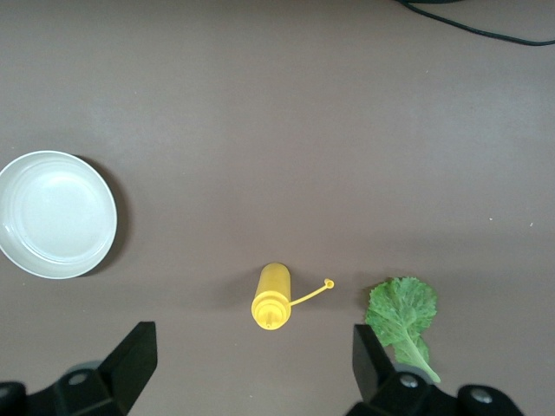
Which way would a fan aimed from the green lettuce leaf at the yellow squeeze bottle at [272, 303] push the air, left or right as seen by the camera? Answer: Left
Working rightmost-first in the camera view, which should be grasped before the other, the yellow squeeze bottle at [272, 303] or the green lettuce leaf? Answer: The green lettuce leaf
